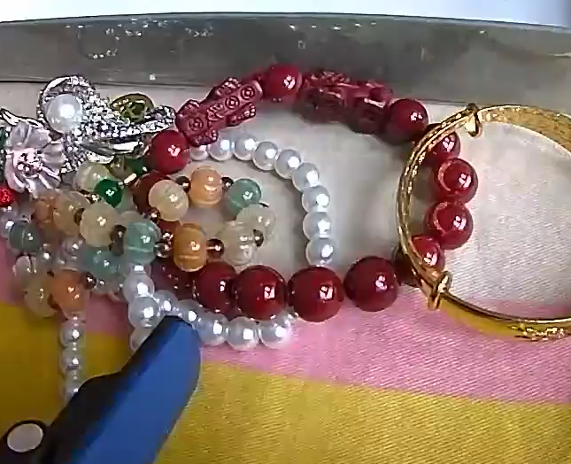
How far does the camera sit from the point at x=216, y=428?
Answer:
11.6 centimetres.
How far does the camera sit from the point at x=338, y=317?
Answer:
12.2 centimetres.
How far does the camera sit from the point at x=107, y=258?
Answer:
12.3 centimetres.
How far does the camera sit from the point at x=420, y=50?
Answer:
12.9 centimetres.
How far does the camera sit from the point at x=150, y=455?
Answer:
9.5 centimetres.
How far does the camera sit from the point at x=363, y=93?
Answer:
13.8 centimetres.
